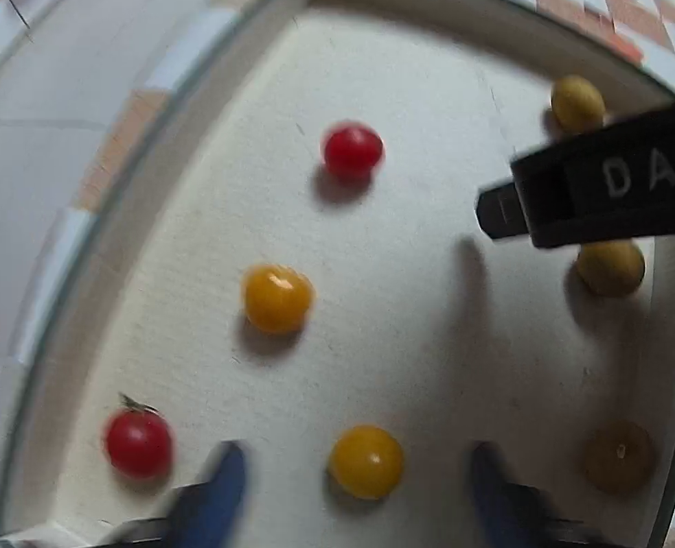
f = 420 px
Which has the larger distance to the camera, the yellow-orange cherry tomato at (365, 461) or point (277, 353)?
point (277, 353)
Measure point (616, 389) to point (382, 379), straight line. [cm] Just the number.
9.5
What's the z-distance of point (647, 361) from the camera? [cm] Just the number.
13.7
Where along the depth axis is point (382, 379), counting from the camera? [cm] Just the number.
13.1
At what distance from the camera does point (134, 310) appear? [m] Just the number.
0.137
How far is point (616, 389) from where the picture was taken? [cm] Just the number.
13.5
